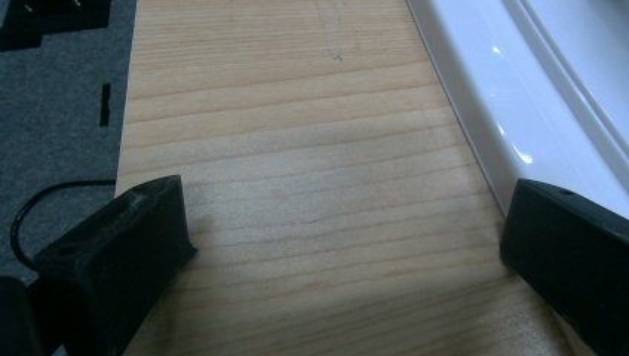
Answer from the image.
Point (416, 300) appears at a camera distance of 94 mm.
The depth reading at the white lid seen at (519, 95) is 115 mm.
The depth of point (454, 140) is 116 mm.
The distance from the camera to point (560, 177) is 103 mm.
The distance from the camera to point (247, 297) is 94 mm.
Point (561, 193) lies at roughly 73 mm from the camera.
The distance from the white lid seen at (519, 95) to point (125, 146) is 142 mm.
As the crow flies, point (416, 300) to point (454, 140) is 58 mm.
